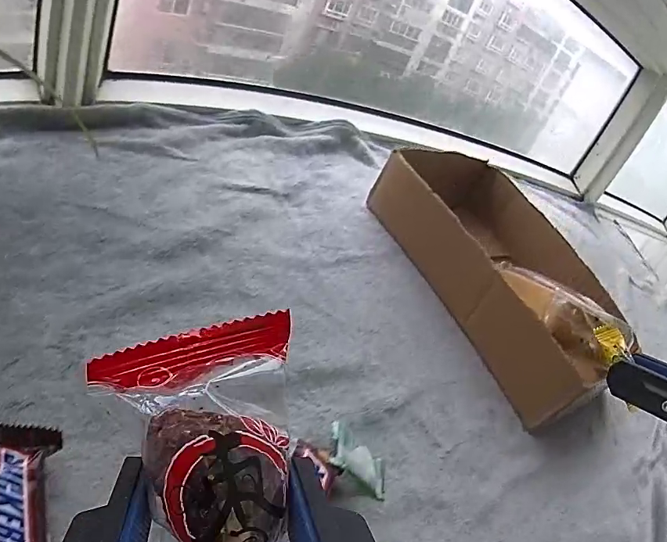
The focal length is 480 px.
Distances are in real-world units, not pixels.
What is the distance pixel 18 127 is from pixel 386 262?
1.068 feet

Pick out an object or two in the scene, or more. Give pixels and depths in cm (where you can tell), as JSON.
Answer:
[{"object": "clear red-trimmed pastry packet", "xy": [220, 493]}, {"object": "yellow packet", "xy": [605, 338], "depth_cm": 31.0}]

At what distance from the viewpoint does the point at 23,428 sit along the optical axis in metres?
0.162

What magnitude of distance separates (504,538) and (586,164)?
0.794 m

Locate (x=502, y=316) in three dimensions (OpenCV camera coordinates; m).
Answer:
(0.123, 0.028, 0.333)

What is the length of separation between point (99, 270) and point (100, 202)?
0.069m

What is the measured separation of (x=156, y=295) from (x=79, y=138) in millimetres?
188

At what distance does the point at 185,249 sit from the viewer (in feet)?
0.995

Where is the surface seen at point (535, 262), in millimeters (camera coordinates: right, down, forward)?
(212, -15, 476)

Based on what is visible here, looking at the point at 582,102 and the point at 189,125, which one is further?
the point at 582,102

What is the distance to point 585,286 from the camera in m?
0.436

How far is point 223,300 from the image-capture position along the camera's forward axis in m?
0.284

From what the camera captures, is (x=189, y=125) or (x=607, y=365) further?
(x=189, y=125)

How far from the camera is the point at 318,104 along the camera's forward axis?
1.754 ft

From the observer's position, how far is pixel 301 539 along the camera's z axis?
0.286 ft

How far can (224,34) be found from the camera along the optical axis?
0.439 metres

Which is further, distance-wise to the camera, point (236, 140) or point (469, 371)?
point (236, 140)

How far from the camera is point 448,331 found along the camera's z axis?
1.180 ft
